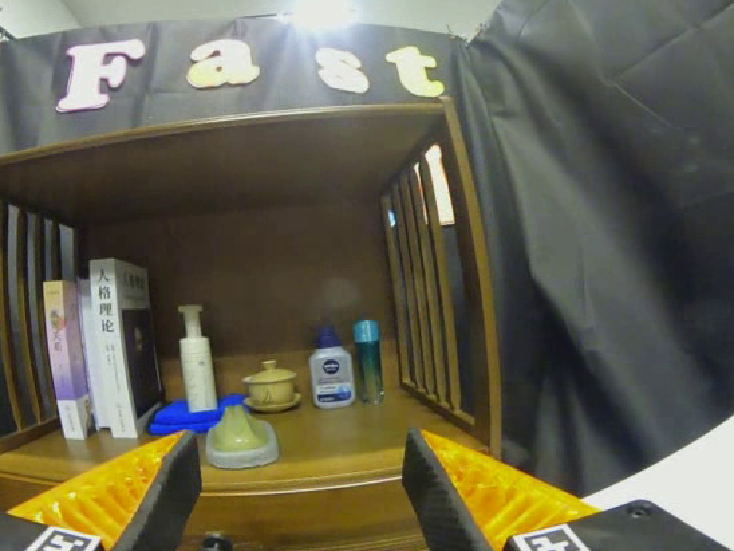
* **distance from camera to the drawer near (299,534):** 335 millimeters
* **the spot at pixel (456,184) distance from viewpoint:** 420 millimeters
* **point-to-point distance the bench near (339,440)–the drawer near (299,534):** 157 millimeters
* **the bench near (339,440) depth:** 481 millimeters
